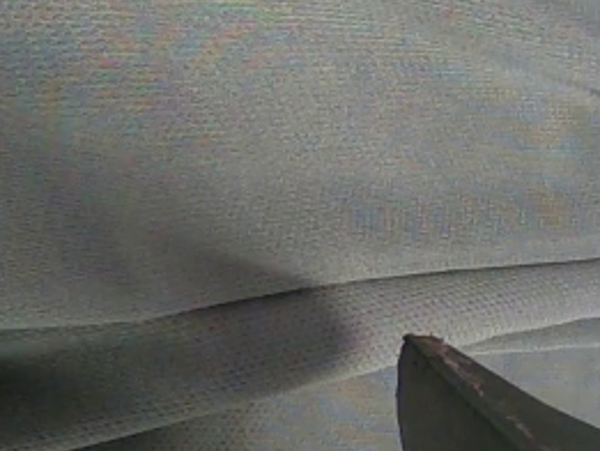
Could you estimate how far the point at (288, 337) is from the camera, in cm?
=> It's roughly 15.1 centimetres from the lens.
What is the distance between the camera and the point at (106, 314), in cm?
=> Around 13.6 centimetres.
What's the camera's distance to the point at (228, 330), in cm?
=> That's 14.7 centimetres.
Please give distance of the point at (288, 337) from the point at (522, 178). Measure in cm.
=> roughly 5.5 centimetres
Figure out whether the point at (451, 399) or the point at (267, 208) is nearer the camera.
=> The point at (451, 399) is closer to the camera.
